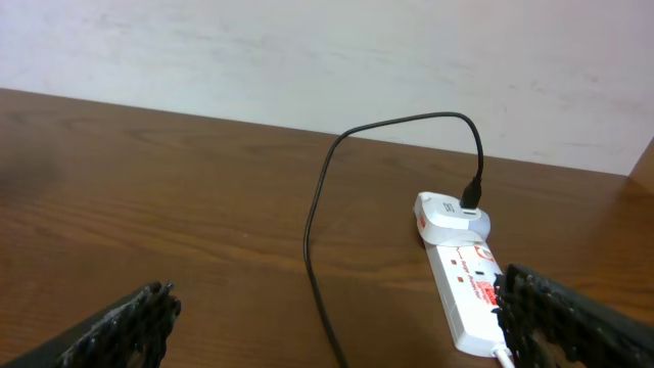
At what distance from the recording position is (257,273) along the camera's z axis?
0.311 metres

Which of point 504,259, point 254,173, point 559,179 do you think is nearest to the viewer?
point 504,259

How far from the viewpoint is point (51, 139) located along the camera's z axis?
0.477 meters

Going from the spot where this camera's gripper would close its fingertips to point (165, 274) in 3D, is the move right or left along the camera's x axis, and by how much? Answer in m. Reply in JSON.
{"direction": "left", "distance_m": 0.143}

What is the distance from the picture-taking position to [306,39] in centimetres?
52.8

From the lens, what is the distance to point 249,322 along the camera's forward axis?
0.266 meters

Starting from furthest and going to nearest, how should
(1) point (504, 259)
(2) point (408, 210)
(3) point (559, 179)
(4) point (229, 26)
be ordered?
1. (3) point (559, 179)
2. (4) point (229, 26)
3. (2) point (408, 210)
4. (1) point (504, 259)

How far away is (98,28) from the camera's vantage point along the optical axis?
54.6 cm

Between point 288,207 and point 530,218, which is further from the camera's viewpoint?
point 530,218

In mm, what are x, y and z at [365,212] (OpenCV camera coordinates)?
(52, 37, 415)

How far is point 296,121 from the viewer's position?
23.52 inches

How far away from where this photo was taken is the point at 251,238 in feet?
1.149

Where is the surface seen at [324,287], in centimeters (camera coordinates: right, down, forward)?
(0.0, 9.7, 30.6)

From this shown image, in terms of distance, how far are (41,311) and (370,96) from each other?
495mm

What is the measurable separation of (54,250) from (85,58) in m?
0.421

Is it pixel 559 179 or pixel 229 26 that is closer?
pixel 229 26

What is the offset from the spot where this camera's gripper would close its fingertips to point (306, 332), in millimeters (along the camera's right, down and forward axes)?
(-14, 85, 169)

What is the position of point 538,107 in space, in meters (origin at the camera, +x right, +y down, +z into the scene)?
(0.365, -0.127, 0.560)

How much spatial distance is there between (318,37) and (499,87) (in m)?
0.309

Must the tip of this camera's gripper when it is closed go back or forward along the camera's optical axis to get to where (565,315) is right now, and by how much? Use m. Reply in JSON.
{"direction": "back", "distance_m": 0.028}

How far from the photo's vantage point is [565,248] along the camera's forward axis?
0.398 m

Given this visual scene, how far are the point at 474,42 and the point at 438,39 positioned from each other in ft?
0.185

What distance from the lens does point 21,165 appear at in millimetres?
416

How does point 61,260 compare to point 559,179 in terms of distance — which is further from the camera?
point 559,179

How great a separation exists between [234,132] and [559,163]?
0.589m

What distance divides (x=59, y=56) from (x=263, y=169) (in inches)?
17.23

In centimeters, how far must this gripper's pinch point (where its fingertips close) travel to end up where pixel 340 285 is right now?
22.4
